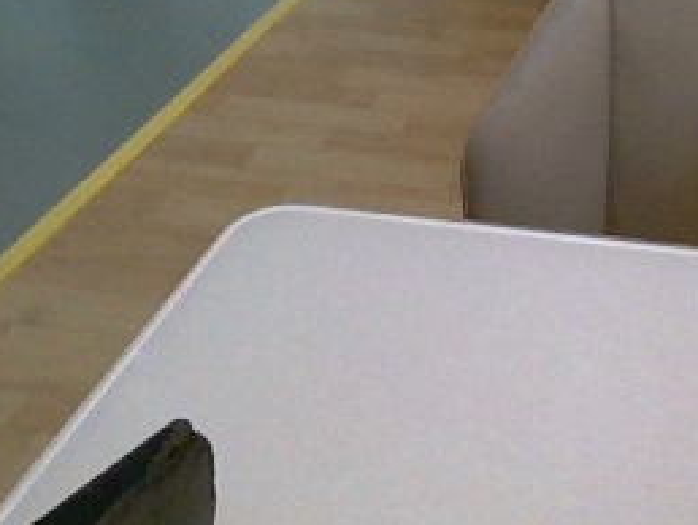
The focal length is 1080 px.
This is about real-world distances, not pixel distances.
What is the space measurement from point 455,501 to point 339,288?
0.23m

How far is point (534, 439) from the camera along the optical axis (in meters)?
0.61

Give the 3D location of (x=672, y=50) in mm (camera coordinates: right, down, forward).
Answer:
(257, -170, 832)

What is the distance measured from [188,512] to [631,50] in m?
0.80

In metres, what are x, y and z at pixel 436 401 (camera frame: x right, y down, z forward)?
(0.053, 0.083, 0.649)

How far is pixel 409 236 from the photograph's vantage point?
0.82 m

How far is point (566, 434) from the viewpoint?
2.001 feet

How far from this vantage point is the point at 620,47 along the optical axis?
84.4 cm

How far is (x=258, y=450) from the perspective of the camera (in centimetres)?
62.8

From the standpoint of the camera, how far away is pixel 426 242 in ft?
2.69

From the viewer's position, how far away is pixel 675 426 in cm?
60.5

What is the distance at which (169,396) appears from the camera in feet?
2.22

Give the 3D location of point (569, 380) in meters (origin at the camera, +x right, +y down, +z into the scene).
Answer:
(0.135, 0.072, 0.653)

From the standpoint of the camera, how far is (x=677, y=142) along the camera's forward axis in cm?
85.1
